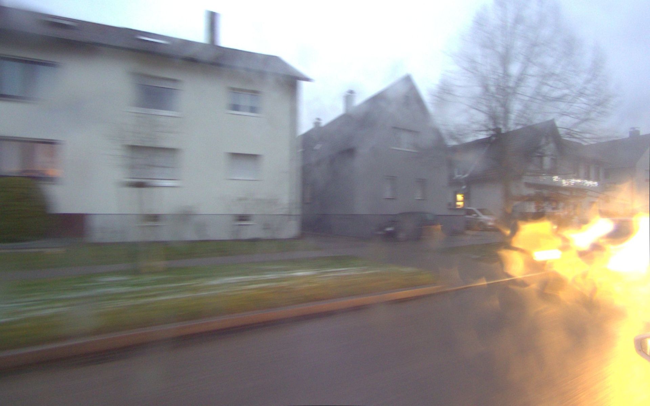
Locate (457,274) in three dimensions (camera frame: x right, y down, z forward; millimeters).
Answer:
(3126, 1586, 7995)

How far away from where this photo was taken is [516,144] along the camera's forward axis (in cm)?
1327

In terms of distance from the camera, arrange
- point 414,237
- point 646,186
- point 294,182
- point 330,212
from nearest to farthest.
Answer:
point 294,182 → point 414,237 → point 330,212 → point 646,186

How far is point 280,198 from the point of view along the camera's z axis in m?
15.3

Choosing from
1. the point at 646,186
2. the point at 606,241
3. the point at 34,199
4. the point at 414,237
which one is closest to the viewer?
the point at 606,241

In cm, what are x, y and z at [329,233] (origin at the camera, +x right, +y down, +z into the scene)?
(11, 154, 1882)

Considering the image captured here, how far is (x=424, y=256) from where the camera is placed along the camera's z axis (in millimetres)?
10335

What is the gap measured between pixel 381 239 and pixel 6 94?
15.2 metres

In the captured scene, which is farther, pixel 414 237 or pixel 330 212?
pixel 330 212

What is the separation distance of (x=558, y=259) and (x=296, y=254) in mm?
6553

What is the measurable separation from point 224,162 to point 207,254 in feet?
17.1

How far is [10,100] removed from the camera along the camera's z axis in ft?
38.2

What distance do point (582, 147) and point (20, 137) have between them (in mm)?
20119

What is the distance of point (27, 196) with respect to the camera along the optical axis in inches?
404

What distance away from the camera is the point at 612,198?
40489mm

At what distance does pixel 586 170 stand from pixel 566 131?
82.0ft

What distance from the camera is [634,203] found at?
128 feet

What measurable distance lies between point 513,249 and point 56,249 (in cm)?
1426

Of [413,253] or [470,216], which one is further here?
[470,216]

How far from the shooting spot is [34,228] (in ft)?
34.4

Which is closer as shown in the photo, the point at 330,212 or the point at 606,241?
the point at 606,241

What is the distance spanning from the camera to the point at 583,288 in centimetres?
673

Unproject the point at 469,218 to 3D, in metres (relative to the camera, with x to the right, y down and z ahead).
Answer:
(11.66, 1.03, 27.33)
